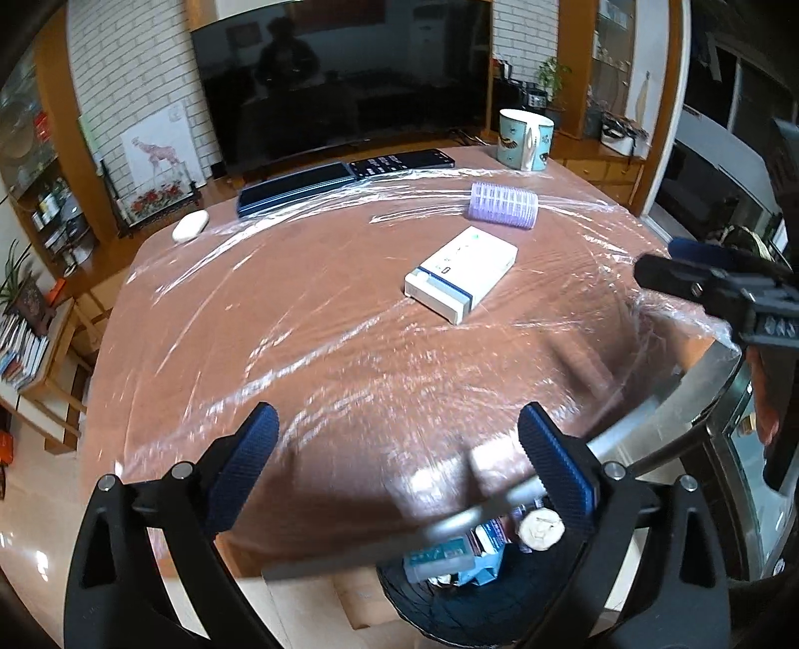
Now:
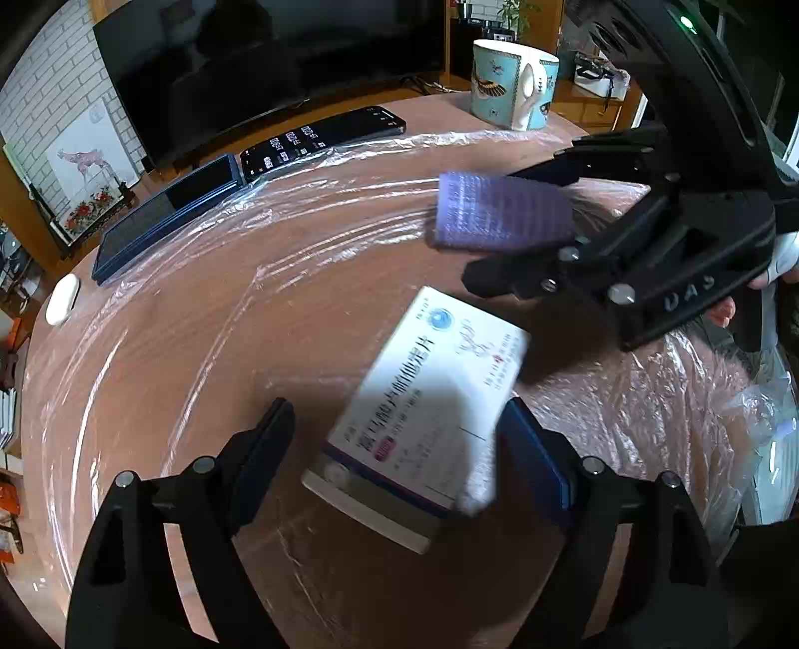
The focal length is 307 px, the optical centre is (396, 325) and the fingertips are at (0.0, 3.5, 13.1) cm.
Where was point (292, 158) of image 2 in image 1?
[386, 171]
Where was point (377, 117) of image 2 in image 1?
[437, 156]
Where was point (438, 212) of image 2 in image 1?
[471, 199]
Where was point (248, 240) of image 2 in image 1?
[362, 206]
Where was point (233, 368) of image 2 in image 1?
[359, 251]
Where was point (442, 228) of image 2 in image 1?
[472, 206]
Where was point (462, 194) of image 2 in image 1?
[483, 191]
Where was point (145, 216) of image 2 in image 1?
[285, 185]
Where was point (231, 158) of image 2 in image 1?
[344, 164]
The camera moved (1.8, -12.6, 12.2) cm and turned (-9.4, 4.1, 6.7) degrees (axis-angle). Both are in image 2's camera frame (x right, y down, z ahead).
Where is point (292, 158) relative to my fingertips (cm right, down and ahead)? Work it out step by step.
In image 1: (386, 171)
Lens distortion: noticeable, but triangulation still works here
Without the rotation = (386, 171) rotated by (9.4, -4.1, -6.7) degrees = (339, 104)
Shift in y = 104 − 158 = -54 px
Pixels from centre = 104 − 325 = -221 px
Depth = (focal length × move down − pixels from centre × move ahead) / shift = (307 × (-12.6) − (-221) × 12.2) / (-54) = (-3868.2 − (-2696.2)) / (-54) = -1172 / (-54) = 21.7 cm
Right of the camera ≈ -8.6 cm
Down from the camera ≈ -13.9 cm
Offset = (right, down, depth) − fingertips = (-8.6, -13.9, 21.7) − (0.0, 3.5, 13.1) = (-8.6, -17.4, 8.6) cm
Is that point where the fingertips would close? no
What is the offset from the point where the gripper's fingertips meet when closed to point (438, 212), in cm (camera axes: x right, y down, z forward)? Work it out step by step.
In image 1: (471, 199)
Lens distortion: too large to triangulate
Depth ≈ 14.2 cm
Right of the camera ≈ 2.1 cm
Down from the camera ≈ -5.5 cm
Offset = (right, down, depth) − fingertips = (2.1, -5.5, 14.2) − (0.0, 3.5, 13.1) = (2.1, -9.0, 1.1) cm
Is that point where the fingertips would close? no
